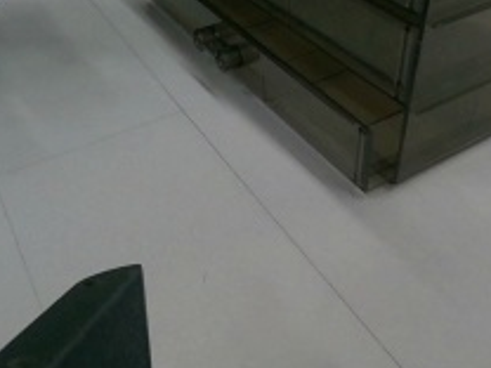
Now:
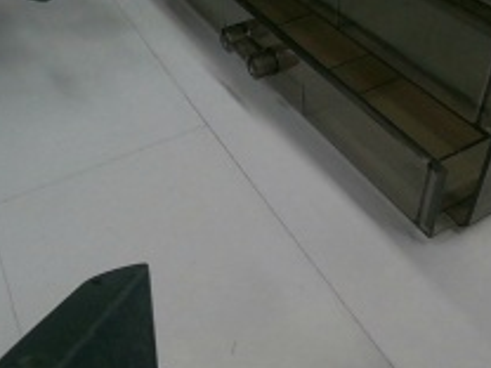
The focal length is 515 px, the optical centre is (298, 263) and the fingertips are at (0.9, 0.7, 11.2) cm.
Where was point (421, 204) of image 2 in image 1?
[356, 164]
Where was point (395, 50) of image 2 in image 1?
[334, 43]
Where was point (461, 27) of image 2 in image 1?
[378, 20]
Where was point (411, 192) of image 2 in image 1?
[348, 155]
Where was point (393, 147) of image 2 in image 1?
[333, 119]
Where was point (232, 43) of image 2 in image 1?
[203, 43]
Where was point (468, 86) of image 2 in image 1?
[386, 66]
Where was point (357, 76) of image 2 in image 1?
[309, 68]
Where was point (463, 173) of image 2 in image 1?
[391, 141]
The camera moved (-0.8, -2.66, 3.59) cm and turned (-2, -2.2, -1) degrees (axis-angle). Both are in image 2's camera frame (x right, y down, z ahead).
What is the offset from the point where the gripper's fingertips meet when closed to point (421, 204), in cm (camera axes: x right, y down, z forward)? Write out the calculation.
Same point in image 1: (356, 164)
Lens distortion: small
Corrected for the turn = (356, 164) rotated by (2, 2.2, 1) degrees = (379, 146)
Shift in y = 146 - 204 = -58 px
Pixels from centre = 146 - 263 = -117 px
Depth = (focal length * move down - pixels from centre * move ahead) / shift = (515 * (-2.66) - (-117) * 3.59) / (-58) = (-1369.9 - (-420.03)) / (-58) = -949.87 / (-58) = 16.4 cm
Right of the camera = (x - centre x) * depth / focal length = (421 - 298) * 16.4 / 515 = 3.9 cm
Down from the camera = (y - centre y) * depth / focal length = (204 - 263) * 16.4 / 515 = -1.9 cm
Offset = (right, down, depth) - fingertips = (3.9, -1.9, 16.4) - (0.9, 0.7, 11.2) = (3.0, -2.6, 5.2) cm
Would the fingertips close on that exact spot? no
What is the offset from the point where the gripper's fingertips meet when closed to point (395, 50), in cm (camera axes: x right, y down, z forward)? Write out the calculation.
Same point in image 1: (334, 43)
Lens distortion: small
Corrected for the turn = (334, 43) rotated by (2, 2.2, 1) degrees = (359, 21)
Shift in x = 359 - 395 = -36 px
Pixels from centre = 359 - 298 = 61 px
Depth = (focal length * move right - pixels from centre * move ahead) / shift = (515 * (-0.8) - 61 * 3.59) / (-36) = (-412 - 218.99) / (-36) = -630.99 / (-36) = 17.5 cm
Right of the camera = (x - centre x) * depth / focal length = (395 - 298) * 17.5 / 515 = 3.3 cm
Down from the camera = (y - centre y) * depth / focal length = (50 - 263) * 17.5 / 515 = -7.2 cm
Offset = (right, down, depth) - fingertips = (3.3, -7.2, 17.5) - (0.9, 0.7, 11.2) = (2.4, -7.9, 6.3) cm
Would the fingertips close on that exact spot? no
